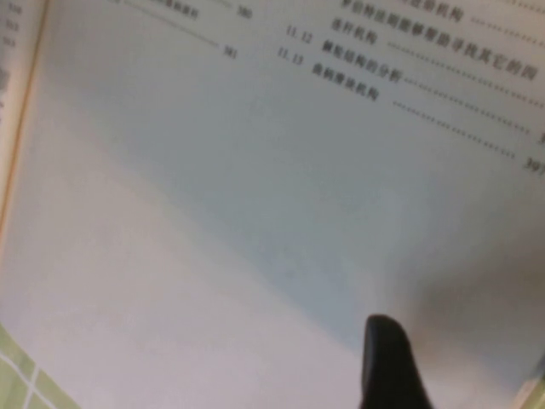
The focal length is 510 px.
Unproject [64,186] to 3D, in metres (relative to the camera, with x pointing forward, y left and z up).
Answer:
(0.184, 0.073, 0.010)

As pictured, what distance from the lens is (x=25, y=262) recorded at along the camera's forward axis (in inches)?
7.86

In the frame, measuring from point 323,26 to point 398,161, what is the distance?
0.128ft

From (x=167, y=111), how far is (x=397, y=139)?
0.236 ft

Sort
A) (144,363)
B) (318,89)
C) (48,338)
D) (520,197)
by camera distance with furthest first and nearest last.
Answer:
(48,338), (144,363), (318,89), (520,197)

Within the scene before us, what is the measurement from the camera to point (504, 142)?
11.2cm

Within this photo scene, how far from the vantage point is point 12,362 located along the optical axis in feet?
0.757

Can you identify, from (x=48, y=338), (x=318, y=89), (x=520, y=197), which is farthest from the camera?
(x=48, y=338)

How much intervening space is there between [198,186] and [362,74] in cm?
5.8

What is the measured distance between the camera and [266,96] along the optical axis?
0.141m

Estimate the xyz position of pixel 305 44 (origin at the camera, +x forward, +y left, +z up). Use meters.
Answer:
(0.133, -0.009, 0.044)

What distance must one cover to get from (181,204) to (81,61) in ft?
0.199

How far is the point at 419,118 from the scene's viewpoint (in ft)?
0.395

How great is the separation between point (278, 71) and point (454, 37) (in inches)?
1.76

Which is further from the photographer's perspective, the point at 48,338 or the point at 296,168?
the point at 48,338

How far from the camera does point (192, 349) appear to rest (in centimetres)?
16.3

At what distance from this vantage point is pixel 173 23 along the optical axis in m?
0.153

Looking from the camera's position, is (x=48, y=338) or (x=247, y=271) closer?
(x=247, y=271)

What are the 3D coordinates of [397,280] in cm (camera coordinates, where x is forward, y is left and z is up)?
(12.7, -3.1, -1.6)

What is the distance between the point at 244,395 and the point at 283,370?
17 mm

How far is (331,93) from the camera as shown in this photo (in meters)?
0.131

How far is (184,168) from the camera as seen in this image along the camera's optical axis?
15.7cm
